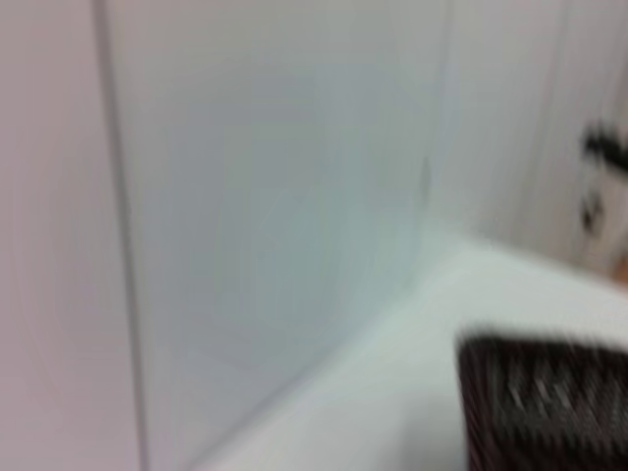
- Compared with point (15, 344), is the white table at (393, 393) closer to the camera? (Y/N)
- N
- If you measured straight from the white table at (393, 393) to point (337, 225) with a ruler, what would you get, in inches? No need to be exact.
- About 8in apart.
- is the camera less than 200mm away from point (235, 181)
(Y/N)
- N
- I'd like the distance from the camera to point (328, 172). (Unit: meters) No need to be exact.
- Roughly 0.52m from the viewpoint.
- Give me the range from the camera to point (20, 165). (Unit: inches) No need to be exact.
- Roughly 12in.
